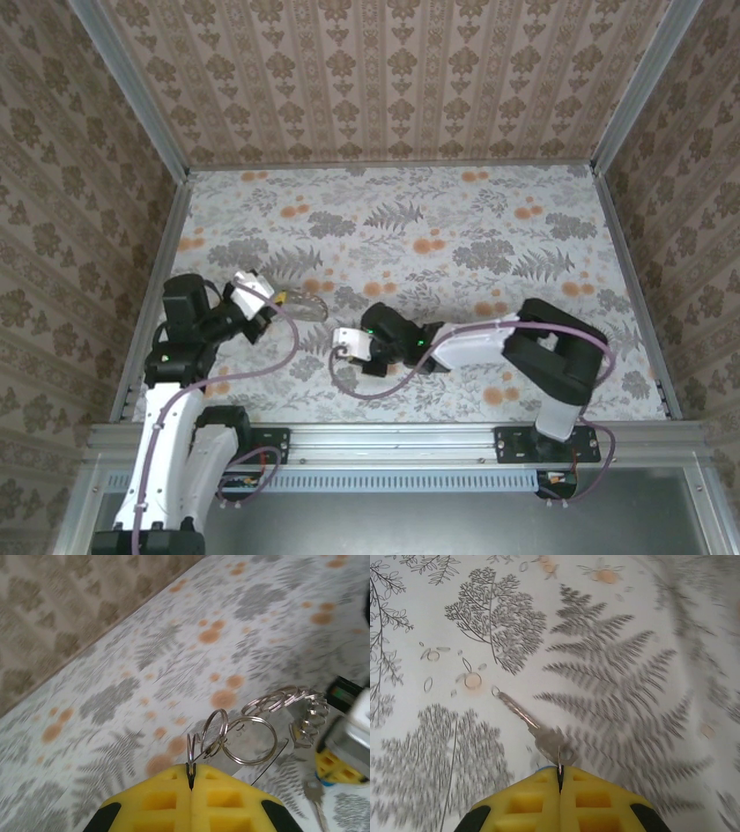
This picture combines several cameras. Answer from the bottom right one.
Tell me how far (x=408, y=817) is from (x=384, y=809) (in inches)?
0.43

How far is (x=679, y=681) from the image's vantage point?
14.7 cm

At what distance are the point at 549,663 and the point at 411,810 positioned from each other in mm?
99

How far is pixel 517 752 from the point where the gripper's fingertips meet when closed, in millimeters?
31

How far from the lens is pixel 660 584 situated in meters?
0.171

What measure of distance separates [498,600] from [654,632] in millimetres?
106

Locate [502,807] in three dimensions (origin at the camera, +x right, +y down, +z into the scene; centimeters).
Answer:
(-1.5, 3.2, 6.2)

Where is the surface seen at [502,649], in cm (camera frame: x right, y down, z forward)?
(-3.2, -2.6, 13.1)

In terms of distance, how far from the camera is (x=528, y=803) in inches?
2.84

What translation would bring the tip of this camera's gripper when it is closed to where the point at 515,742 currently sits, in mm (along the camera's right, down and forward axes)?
(-23, -10, 23)

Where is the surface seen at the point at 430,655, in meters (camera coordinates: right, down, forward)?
(-0.069, -0.021, 0.123)

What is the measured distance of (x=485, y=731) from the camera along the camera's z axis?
116mm

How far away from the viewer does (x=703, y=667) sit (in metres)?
0.154

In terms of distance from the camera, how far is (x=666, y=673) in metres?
0.147

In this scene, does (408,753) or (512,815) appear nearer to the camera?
(512,815)

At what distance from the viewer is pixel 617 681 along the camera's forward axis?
0.455 ft

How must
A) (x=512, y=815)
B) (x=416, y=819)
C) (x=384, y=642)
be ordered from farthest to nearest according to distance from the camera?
(x=384, y=642)
(x=416, y=819)
(x=512, y=815)

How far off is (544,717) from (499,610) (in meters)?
0.072

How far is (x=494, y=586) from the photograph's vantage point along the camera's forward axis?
14.4 centimetres

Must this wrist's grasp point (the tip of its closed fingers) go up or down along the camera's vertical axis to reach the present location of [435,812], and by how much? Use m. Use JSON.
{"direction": "down", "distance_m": 0.018}

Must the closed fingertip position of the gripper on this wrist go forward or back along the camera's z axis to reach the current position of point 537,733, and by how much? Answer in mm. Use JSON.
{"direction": "forward", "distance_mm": 27}

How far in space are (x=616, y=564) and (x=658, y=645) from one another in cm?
7.1

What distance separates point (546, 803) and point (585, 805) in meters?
0.016

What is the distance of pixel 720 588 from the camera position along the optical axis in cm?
18.3

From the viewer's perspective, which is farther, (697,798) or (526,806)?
(697,798)

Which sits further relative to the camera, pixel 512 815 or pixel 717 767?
pixel 717 767

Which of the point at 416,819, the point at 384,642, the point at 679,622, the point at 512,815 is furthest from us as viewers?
the point at 679,622
